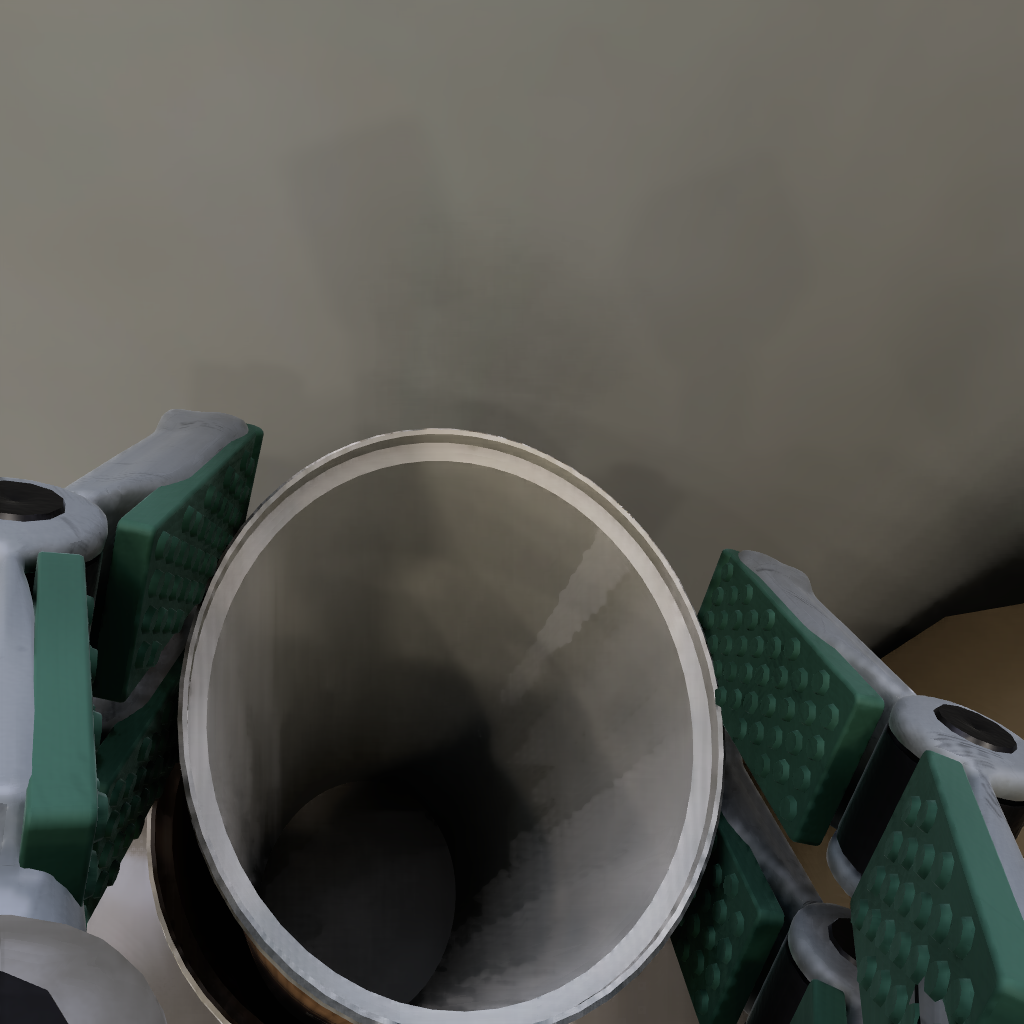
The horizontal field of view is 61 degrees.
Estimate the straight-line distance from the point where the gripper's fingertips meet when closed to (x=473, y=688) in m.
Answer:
0.06

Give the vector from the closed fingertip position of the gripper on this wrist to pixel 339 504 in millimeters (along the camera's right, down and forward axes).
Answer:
(-20, -25, 12)

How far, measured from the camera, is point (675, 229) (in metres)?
0.16

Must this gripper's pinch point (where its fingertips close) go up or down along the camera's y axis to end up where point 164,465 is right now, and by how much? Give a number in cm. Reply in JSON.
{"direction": "up", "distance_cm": 2.9}

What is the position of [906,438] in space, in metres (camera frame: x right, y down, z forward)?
(0.087, -0.016, 0.192)

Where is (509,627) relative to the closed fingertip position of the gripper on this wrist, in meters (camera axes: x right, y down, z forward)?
(0.007, -0.001, 0.045)

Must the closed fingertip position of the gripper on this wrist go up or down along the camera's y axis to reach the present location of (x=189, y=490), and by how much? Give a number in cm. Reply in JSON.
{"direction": "up", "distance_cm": 2.6}

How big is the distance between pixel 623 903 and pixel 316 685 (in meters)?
0.08

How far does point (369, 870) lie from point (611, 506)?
12.7cm

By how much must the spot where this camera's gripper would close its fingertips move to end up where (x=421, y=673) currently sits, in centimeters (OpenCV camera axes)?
(-1.2, 1.2, 6.5)

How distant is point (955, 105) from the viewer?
0.442ft

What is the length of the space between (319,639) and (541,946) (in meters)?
0.07

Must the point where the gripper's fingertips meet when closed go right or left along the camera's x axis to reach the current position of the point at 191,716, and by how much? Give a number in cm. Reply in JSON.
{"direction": "left", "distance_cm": 3.2}

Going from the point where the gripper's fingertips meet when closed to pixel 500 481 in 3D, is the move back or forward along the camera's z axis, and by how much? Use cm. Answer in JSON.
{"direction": "forward", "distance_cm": 2.1}

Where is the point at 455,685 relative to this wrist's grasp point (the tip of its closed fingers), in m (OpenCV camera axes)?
(-0.005, 0.014, 0.065)

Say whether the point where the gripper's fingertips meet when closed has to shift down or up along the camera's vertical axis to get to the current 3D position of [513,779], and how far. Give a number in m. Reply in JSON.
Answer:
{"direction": "down", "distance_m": 0.034}

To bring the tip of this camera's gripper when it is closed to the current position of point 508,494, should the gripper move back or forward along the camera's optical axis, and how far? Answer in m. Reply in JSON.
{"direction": "forward", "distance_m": 0.023}

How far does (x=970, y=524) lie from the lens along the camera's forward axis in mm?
212

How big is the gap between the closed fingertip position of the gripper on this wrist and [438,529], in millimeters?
37

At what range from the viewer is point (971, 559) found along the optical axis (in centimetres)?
22.3
